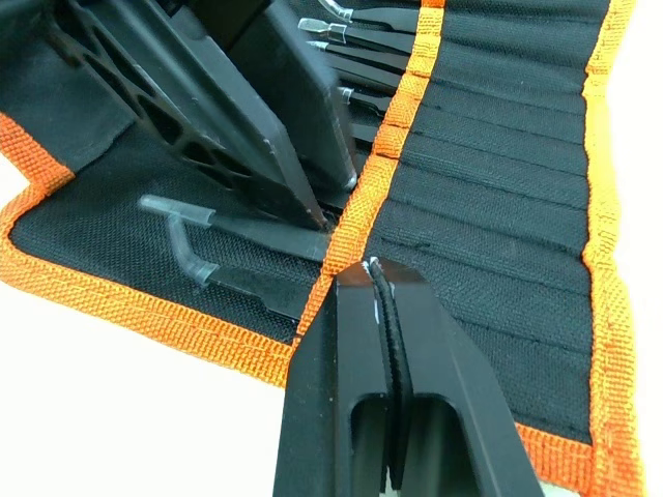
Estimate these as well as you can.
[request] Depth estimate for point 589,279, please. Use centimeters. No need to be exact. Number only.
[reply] 10
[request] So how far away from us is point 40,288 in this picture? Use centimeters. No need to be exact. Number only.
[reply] 10
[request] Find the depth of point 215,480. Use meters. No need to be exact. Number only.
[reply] 0.09
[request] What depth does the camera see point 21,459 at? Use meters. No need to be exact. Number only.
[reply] 0.09
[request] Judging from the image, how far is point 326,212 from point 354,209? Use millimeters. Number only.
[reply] 8
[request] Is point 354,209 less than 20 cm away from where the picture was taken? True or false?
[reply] true
